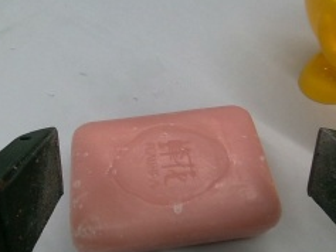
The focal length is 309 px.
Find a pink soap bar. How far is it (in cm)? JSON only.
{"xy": [172, 178], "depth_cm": 11.4}
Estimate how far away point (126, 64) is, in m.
0.185
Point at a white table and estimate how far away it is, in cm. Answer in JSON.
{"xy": [37, 56], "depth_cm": 19.1}
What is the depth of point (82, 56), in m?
0.190
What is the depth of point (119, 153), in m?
0.120
